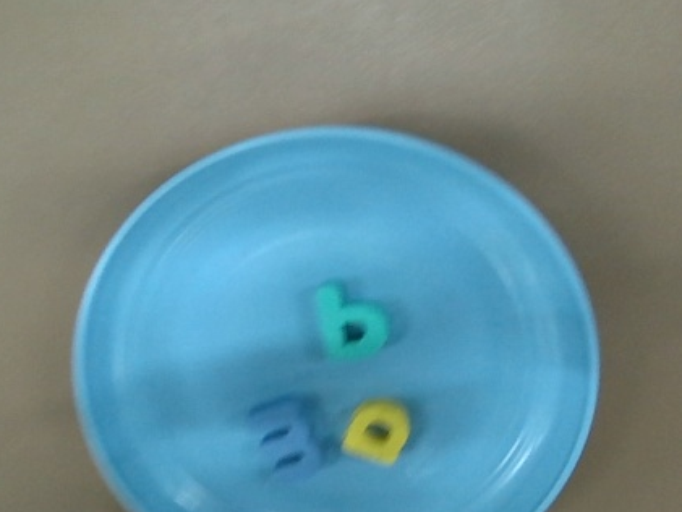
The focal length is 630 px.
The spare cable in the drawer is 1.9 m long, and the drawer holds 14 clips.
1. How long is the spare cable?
The spare cable is 1.9 m long.
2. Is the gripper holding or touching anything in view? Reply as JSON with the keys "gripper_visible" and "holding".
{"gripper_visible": false, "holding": null}
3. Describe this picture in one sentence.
A round blue plate on a plain brownish-grey surface holds three small letter-shaped pieces, one green, one blue and one yellow.
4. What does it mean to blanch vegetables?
Boil briefly, then cool in ice water
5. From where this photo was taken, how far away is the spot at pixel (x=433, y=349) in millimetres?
around 248 mm
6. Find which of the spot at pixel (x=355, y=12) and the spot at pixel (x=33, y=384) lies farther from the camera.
the spot at pixel (x=33, y=384)
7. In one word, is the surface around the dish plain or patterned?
Plain
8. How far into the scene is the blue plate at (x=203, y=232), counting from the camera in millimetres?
around 234 mm
